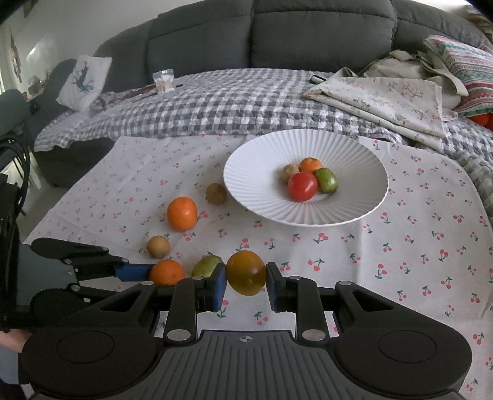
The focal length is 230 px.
If the brownish-green tomato at (x=245, y=268) and the green fruit at (x=326, y=178) swapped places, would the brownish-green tomato at (x=245, y=268) end up farther from the camera than it is now?
Yes
Suppose a person claims the green fruit at (x=326, y=178) is closer to the lens than the brownish-green tomato at (x=245, y=268). Is that person right or wrong?
Wrong
If I drag the red tomato at (x=302, y=185) straight away from the orange-green fruit at (x=166, y=272), which way does it move in the image, right or left?
Right
Which side of the brownish-green tomato at (x=245, y=268) is the inner side, facing the green fruit at (x=326, y=178), in the image, right or left?
Right
In pixel coordinates where y counts downward from the top row, which of the orange-green fruit at (x=166, y=272) or the red tomato at (x=302, y=185) has the smaller y value?
The red tomato
If I stand where the camera is, which way do I move my hand to go from the green fruit at (x=326, y=178) to the orange-green fruit at (x=166, y=272), right or left?
Left
